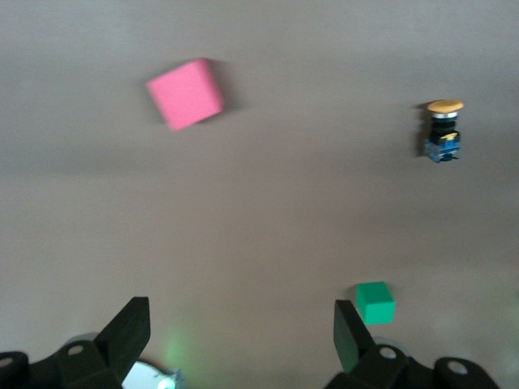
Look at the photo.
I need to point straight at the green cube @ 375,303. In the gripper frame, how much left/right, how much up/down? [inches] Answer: 8 inches to the right / 6 inches down
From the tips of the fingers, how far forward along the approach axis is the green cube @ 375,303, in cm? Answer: approximately 35 centimetres
